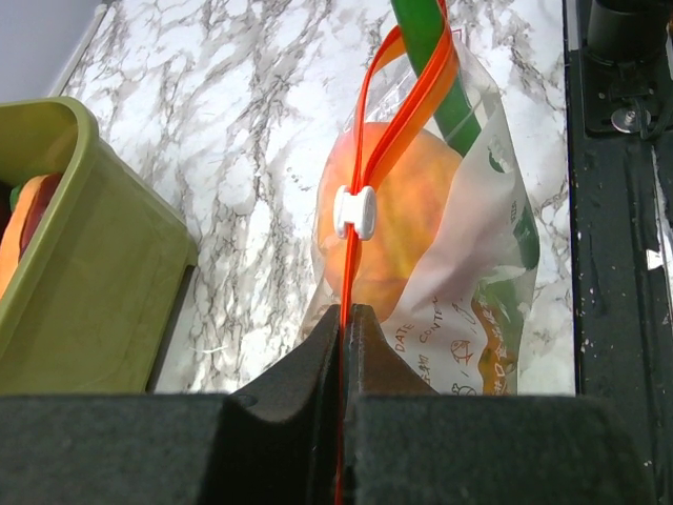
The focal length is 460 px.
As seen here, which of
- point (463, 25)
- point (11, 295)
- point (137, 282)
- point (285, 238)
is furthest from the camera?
point (463, 25)

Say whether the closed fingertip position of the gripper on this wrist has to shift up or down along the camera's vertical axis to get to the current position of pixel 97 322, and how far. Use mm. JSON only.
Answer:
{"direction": "down", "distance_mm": 32}

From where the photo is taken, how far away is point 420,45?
146mm

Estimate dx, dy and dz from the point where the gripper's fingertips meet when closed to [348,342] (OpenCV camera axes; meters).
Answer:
(-0.001, 0.001, -0.039)

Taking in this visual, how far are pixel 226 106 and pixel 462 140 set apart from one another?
47.0cm

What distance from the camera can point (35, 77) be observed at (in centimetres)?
72.9

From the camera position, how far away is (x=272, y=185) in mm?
486

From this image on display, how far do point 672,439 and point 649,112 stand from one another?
26.1 cm

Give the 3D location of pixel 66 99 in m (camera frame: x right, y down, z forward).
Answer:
(-0.209, -0.119, 0.369)

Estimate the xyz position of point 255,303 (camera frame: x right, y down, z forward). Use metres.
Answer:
(-0.075, 0.047, 0.427)

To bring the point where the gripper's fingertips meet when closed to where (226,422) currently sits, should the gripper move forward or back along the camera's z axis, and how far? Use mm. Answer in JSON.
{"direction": "back", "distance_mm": 114}

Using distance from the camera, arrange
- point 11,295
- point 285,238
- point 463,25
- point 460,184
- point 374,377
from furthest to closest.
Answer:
1. point 463,25
2. point 285,238
3. point 11,295
4. point 460,184
5. point 374,377

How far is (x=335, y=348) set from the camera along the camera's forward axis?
0.107 metres

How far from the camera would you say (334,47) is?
0.553 metres

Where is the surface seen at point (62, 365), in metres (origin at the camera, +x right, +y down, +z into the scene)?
(-0.188, 0.078, 0.325)

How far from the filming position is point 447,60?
144mm

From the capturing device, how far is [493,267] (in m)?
0.179

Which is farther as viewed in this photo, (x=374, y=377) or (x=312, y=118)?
(x=312, y=118)

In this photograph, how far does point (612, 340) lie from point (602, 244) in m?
0.077

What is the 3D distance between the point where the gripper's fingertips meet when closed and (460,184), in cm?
6.0

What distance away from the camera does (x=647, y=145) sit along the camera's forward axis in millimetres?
360

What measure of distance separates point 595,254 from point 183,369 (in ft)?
1.199

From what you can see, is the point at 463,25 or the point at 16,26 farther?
the point at 16,26

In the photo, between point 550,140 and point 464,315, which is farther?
point 550,140

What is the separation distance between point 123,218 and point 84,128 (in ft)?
0.231

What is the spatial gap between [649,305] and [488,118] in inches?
9.54

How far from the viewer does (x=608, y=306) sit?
1.050 feet
